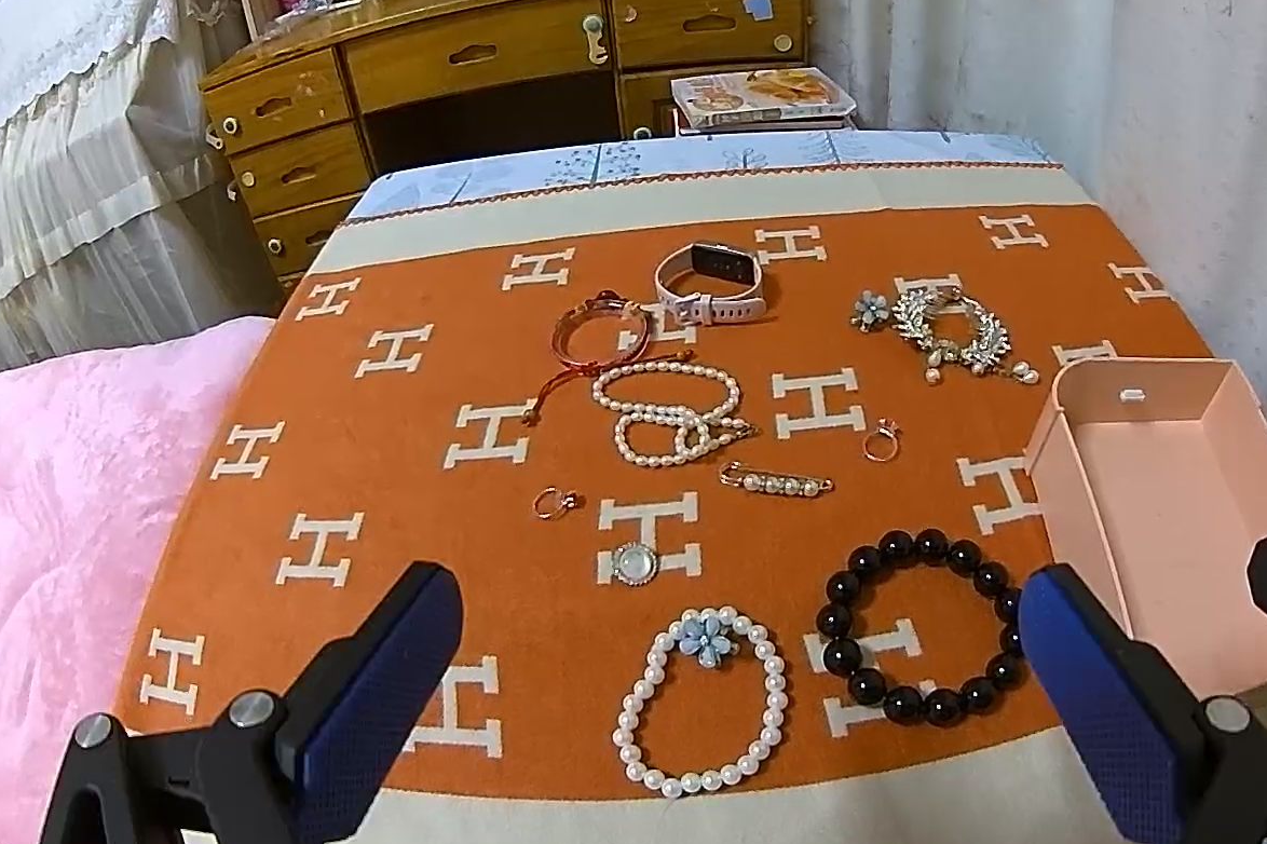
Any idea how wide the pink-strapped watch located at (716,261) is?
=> That'd be about 6.7 cm.
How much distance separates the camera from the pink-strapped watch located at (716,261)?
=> I'd say 41.5 cm.
